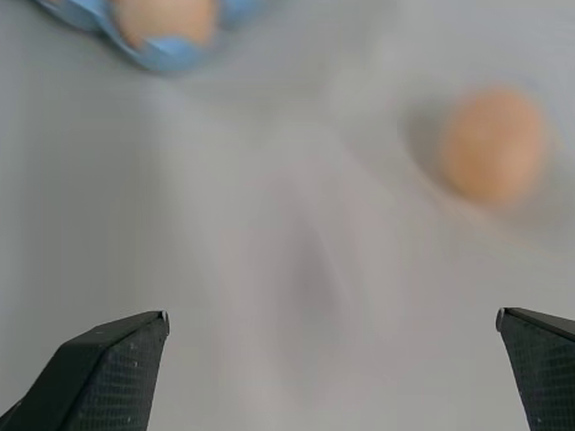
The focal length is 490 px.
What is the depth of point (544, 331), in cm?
8.5
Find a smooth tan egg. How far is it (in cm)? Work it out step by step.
Pixel: (495, 142)
Edges: (470, 198), (521, 94)
Apparent size = sqrt((521 - 470)**2 + (198 - 94)**2) = 116 px
Actual size ~ 5.1 cm
Distance from the camera = focal length * actual size / apparent size = 490 * 5.1 / 116 = 21.5 cm
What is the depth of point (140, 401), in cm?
8.7
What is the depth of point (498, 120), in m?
0.214
